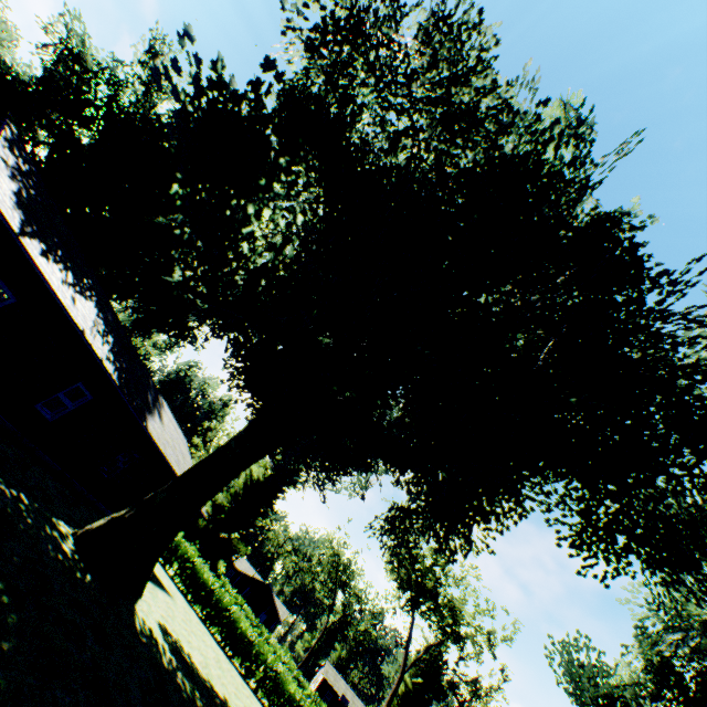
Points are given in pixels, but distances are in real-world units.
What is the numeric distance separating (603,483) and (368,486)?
1678cm

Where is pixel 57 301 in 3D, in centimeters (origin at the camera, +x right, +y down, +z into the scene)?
(-926, -164, 1108)

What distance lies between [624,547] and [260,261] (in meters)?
19.3

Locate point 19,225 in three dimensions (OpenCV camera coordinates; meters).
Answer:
(-9.31, -3.55, 9.84)

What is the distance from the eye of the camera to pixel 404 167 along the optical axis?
15781 mm

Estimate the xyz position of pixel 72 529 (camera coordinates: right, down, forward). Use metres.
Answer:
(-9.15, 5.74, 11.51)

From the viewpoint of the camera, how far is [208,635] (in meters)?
20.2

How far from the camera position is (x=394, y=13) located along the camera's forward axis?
1263cm

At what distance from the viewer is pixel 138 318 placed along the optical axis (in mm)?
33812

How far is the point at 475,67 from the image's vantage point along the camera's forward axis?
1497cm

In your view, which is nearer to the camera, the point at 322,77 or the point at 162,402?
the point at 322,77

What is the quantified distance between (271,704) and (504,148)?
103 feet

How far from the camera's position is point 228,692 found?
14914 mm

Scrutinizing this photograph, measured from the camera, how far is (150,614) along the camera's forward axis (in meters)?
12.7

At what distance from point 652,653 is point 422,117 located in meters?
29.8

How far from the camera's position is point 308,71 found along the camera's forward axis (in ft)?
44.8

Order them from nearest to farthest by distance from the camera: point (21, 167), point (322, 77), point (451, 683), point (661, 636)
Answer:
point (21, 167), point (322, 77), point (661, 636), point (451, 683)

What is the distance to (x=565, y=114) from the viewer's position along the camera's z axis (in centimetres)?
1739

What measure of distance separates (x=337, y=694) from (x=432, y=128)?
87.3m

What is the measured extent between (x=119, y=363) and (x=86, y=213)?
846 inches

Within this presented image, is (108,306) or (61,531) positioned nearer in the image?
(61,531)

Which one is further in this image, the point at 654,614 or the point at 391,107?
the point at 654,614

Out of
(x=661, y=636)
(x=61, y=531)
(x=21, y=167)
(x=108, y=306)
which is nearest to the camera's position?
(x=61, y=531)
